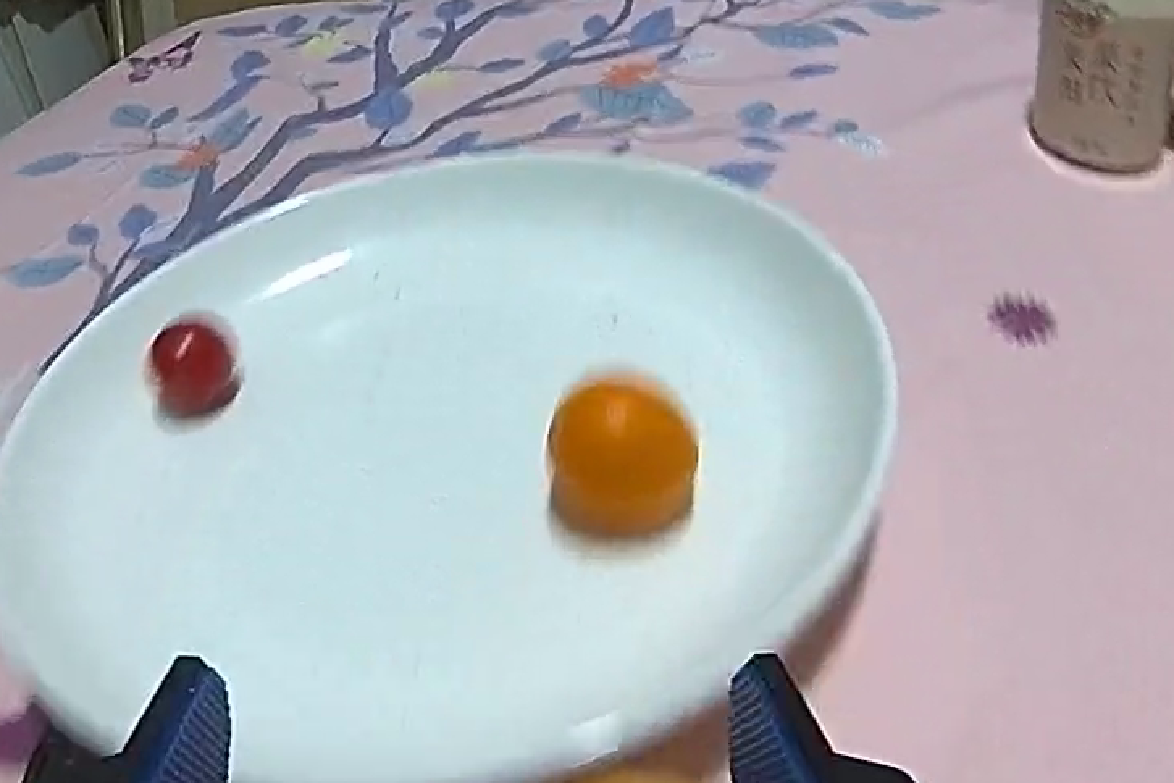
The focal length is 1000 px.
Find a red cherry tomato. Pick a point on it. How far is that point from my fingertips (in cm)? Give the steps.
Where the fingertips would meet: at (492, 696), depth: about 12.9 cm
Red cherry tomato: at (192, 365), depth: about 30.9 cm
Forward = object depth - fingertip depth = 30.9 - 12.9 = 18.0 cm
Right of the fingertips: about -9.4 cm
Down from the fingertips: about -5.5 cm
Straight-line distance = sqrt(forward^2 + right^2 + down^2) = sqrt(18.0^2 + (-9.4)^2 + (-5.5)^2) = 21.0 cm
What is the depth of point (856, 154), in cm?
39.2
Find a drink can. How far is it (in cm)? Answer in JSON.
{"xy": [1102, 55], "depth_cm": 32.7}
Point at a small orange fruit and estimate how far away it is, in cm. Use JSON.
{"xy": [620, 452], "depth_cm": 23.5}
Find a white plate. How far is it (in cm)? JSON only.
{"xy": [378, 583], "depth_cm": 25.5}
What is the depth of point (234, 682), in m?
0.235
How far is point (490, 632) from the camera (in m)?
0.235
